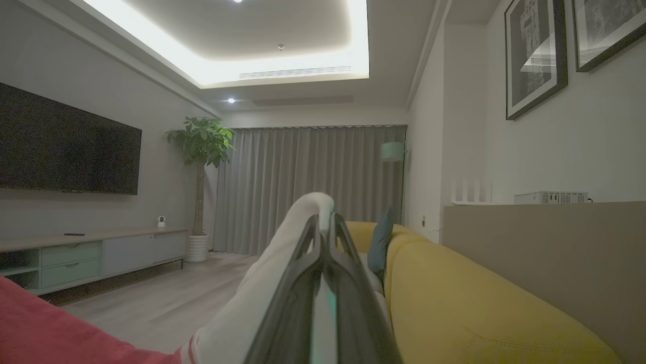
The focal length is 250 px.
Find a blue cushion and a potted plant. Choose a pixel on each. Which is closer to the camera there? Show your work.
Blue cushion: pixel (379, 247), depth: about 178.2 cm
Potted plant: pixel (200, 146), depth: about 331.7 cm
Compare the depths: 178.2 < 331.7
Closer to the camera: blue cushion
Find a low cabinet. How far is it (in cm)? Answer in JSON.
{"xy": [91, 253], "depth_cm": 198.7}
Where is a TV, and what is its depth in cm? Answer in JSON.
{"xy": [65, 152], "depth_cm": 201.9}
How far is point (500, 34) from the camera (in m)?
1.478
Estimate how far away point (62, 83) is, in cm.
206.6
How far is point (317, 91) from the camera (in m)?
3.414
